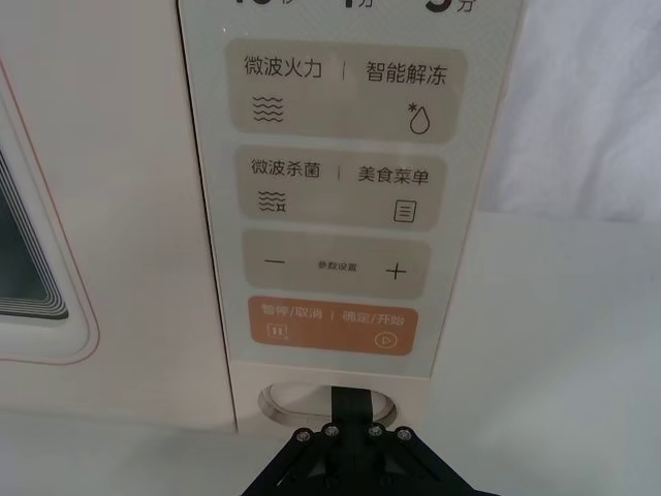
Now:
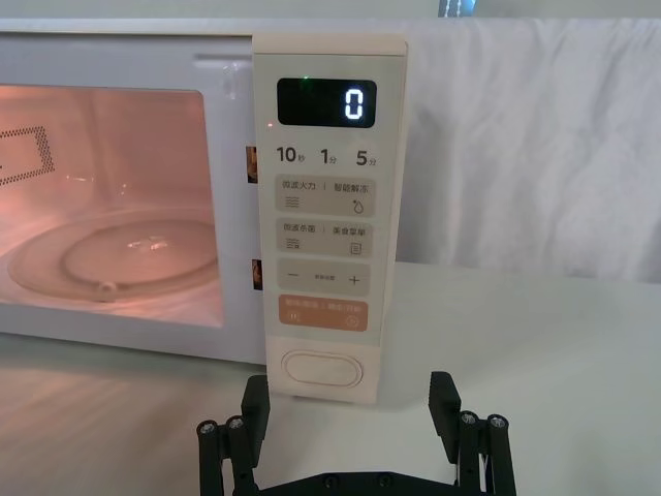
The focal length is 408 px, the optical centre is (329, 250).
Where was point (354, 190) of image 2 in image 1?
[414, 79]
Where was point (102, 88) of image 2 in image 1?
out of view
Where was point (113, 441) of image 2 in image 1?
out of view
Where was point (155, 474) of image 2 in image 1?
out of view
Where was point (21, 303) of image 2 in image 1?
out of view
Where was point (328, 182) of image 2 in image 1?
[354, 59]
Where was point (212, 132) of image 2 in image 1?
out of view
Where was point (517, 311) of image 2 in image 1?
[573, 275]
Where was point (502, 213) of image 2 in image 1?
[537, 142]
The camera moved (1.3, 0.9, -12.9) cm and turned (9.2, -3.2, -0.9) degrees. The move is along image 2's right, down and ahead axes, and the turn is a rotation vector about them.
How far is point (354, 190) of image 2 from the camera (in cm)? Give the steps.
Match in image 1: (414, 79)
Lens distortion: small
With the camera's turn undone = (414, 79) rotated by (-9.2, 3.2, 0.9) degrees = (435, 152)
Shift in x = 435 - 354 = 81 px
Pixels from centre = 435 - 329 = 106 px
Depth = (focal length * move right - pixels from centre * move ahead) / shift = (408 * 1.3 - 106 * (-12.9)) / 81 = (530.4 - (-1367.4)) / 81 = 1897.8 / 81 = 23.4 cm
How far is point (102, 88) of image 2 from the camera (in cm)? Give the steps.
Match in image 1: out of view, so can't triangulate
Depth: about 22.8 cm
